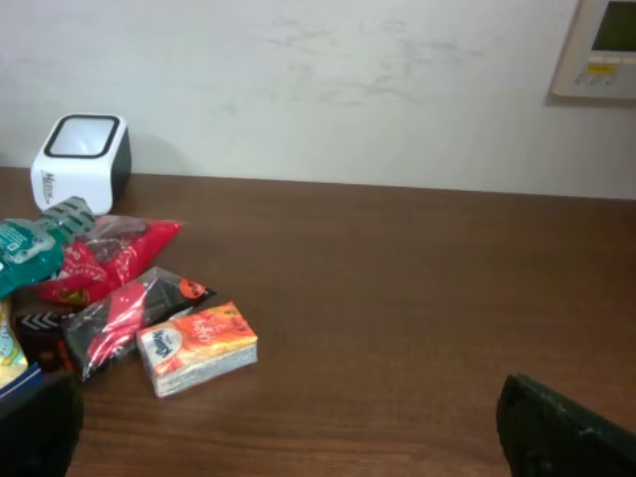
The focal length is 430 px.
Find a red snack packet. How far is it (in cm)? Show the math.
Location: (110, 253)
Opposite edges: (57, 301), (149, 220)
Size in the image = √((149 − 57)² + (301 − 220)²) = 123 px
Physical size ≈ 11.3 cm
Depth = focal length × physical size ÷ size in the image = 430 × 11.3 ÷ 123 = 39.5 cm
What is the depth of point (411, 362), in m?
0.332
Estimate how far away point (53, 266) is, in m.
0.323
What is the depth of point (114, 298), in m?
0.325
